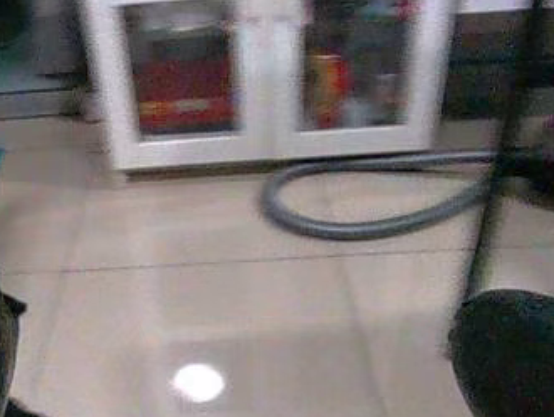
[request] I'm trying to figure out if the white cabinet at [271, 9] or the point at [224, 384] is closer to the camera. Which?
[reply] the point at [224, 384]
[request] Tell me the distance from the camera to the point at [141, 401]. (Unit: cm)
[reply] ~98.8 cm
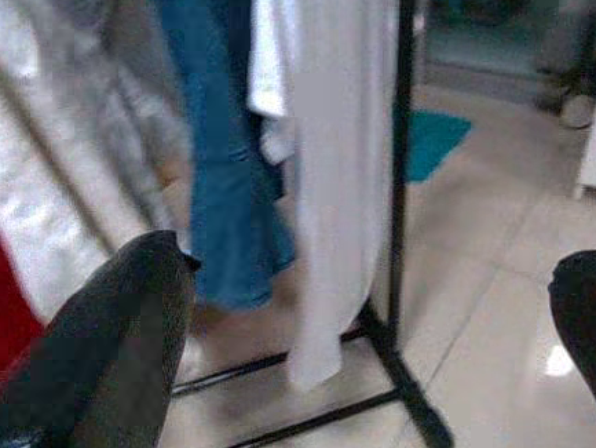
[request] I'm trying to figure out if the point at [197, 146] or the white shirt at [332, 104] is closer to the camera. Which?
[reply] the point at [197, 146]
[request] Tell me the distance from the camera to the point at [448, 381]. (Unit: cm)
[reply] ~90.5 cm
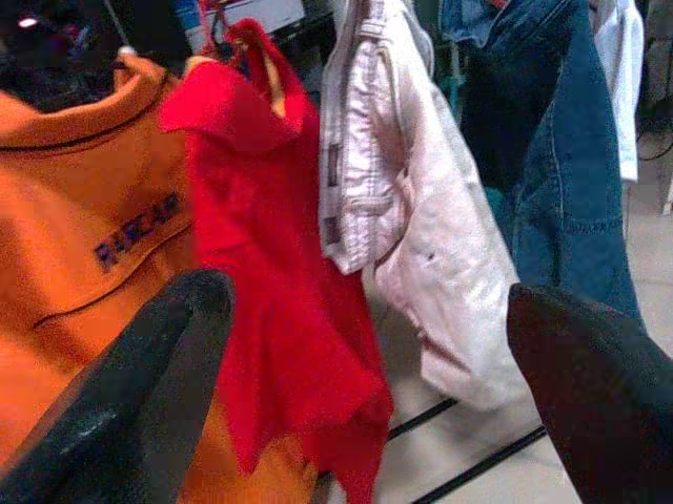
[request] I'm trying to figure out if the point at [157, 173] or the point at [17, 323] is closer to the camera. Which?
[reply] the point at [17, 323]
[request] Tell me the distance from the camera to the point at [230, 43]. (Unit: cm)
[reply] ~42.0 cm
